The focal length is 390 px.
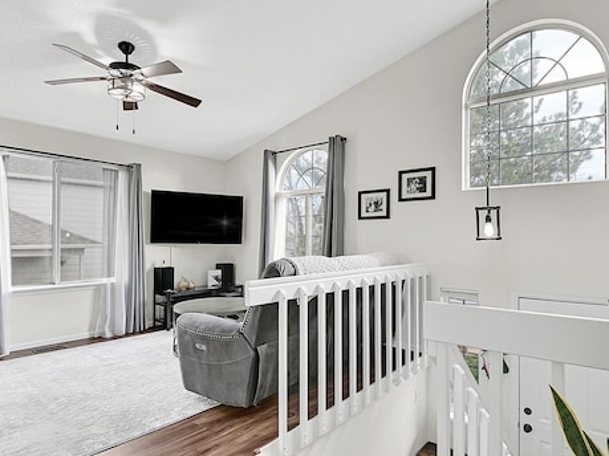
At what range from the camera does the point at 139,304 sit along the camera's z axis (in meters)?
5.47

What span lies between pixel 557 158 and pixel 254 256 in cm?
421

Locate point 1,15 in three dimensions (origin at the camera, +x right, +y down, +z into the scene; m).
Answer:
(-2.22, -1.57, 3.09)

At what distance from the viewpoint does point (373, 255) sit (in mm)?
3727

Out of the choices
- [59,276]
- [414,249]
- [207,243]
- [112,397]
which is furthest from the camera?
[207,243]

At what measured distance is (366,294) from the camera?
2869 millimetres

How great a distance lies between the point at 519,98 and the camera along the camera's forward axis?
3596 mm

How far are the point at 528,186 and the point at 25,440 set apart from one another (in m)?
4.21

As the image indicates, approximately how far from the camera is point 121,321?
5.28 m

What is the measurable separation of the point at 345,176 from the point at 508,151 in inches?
70.9

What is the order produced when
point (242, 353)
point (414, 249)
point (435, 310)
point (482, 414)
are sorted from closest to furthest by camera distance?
1. point (435, 310)
2. point (482, 414)
3. point (242, 353)
4. point (414, 249)

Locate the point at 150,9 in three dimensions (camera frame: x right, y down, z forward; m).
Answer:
(-1.18, -1.68, 3.17)

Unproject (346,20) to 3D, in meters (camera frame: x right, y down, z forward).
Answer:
(0.39, -1.86, 3.60)

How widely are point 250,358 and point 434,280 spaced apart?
6.79ft

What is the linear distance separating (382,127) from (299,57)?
1166 millimetres

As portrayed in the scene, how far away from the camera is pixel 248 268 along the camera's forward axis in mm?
6168

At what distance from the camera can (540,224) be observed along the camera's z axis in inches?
130

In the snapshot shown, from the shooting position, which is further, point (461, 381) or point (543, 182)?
point (543, 182)

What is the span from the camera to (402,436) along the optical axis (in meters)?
3.52

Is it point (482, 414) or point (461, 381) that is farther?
point (482, 414)

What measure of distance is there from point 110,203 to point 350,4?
396cm

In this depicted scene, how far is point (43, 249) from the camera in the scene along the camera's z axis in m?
4.96
